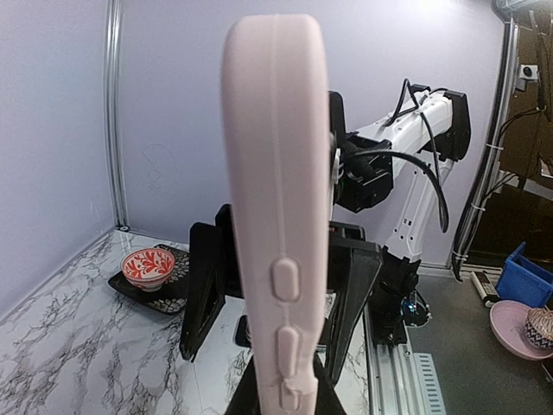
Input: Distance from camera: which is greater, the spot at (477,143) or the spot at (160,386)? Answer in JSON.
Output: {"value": "spot at (477,143)"}
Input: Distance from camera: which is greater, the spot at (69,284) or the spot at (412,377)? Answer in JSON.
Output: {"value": "spot at (69,284)"}
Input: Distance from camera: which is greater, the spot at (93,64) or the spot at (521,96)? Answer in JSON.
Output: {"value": "spot at (93,64)"}
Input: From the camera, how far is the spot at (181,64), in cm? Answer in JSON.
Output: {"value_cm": 64.8}
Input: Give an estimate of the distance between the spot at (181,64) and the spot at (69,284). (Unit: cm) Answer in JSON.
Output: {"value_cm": 59.8}
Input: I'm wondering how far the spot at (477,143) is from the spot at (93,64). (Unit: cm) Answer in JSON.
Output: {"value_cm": 102.0}
